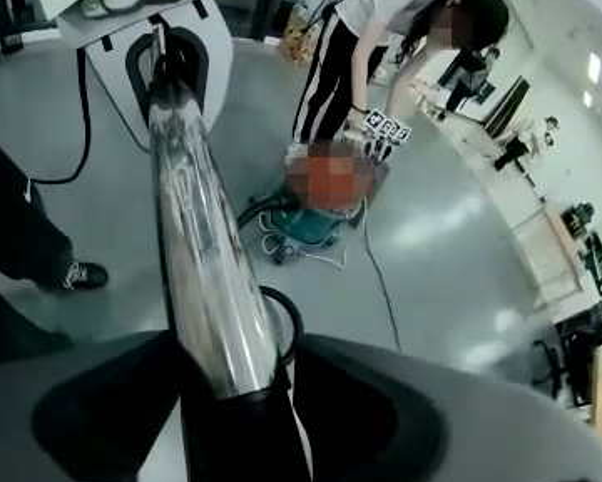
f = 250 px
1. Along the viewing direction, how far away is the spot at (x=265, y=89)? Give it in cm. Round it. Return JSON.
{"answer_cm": 185}
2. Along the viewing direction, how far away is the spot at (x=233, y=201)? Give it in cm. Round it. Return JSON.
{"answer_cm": 119}
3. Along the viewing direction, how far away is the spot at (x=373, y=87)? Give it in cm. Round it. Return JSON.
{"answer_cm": 297}
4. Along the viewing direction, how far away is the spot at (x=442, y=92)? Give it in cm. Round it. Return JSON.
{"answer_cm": 413}
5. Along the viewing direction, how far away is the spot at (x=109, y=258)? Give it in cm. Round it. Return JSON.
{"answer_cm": 80}
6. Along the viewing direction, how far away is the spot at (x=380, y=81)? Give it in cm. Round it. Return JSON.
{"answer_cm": 311}
